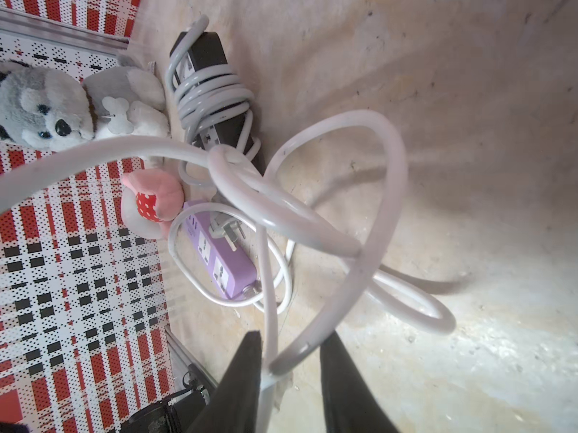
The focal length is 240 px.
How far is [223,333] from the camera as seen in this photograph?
40.1cm

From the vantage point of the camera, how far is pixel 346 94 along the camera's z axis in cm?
17.0

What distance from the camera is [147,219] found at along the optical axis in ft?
1.514

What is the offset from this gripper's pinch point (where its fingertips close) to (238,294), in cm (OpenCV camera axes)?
(-6.1, 3.8, 19.8)

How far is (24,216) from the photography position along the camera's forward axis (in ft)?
1.769

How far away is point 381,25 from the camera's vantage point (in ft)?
0.481

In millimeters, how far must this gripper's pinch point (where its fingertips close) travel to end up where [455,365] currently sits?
116

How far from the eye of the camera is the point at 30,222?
1.786ft

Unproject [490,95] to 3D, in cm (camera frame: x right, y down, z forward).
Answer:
(9.6, -5.4, 11.5)

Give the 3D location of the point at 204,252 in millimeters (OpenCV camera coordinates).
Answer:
(-116, 45, 332)

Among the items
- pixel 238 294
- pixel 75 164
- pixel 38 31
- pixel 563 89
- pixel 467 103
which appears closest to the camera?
pixel 75 164

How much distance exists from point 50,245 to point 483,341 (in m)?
0.792

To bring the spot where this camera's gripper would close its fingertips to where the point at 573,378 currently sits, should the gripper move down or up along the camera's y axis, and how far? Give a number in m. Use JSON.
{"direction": "down", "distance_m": 0.019}

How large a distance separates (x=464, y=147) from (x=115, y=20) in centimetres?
80.7

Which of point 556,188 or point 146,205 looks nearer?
point 556,188

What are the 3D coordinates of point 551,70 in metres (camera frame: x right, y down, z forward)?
(0.109, -0.057, 0.100)

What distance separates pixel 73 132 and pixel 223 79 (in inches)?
11.63

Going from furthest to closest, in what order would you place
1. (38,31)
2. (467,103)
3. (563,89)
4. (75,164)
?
1. (38,31)
2. (467,103)
3. (563,89)
4. (75,164)

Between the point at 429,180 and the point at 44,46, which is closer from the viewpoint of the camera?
the point at 429,180

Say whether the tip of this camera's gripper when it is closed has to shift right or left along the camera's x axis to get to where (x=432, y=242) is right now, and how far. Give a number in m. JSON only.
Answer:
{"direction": "right", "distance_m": 0.085}

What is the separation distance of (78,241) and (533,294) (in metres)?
0.802

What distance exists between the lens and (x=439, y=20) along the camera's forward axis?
0.125m

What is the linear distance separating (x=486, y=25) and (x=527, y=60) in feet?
0.078

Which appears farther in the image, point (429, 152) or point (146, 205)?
point (146, 205)

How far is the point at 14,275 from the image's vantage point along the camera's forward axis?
52.8 cm

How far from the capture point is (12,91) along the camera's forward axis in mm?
318
